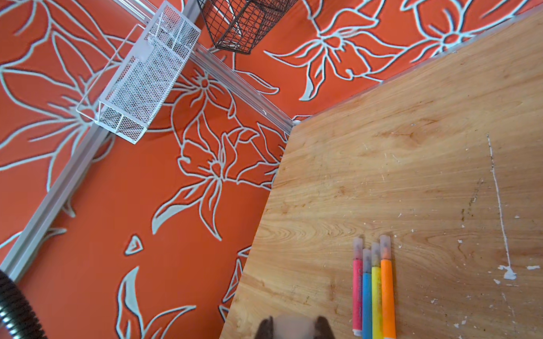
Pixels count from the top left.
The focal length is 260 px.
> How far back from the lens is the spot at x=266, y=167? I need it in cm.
roughly 83.8 cm
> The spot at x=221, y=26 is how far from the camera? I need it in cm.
roughly 65.5 cm
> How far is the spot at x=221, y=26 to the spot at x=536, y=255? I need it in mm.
roughly 692 mm
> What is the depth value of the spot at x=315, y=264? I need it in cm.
roughly 48.5 cm
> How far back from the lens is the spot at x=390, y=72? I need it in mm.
roughly 582 mm
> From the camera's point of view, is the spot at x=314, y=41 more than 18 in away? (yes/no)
yes
